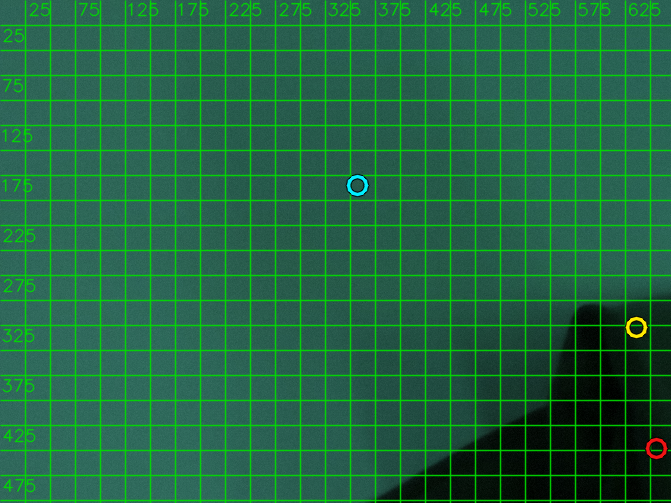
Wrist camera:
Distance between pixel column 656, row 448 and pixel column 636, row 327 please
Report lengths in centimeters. 3.2 cm
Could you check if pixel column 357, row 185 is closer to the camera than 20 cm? nope
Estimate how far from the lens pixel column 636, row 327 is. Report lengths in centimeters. 22.0 cm
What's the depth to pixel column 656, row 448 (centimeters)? 20.4 cm
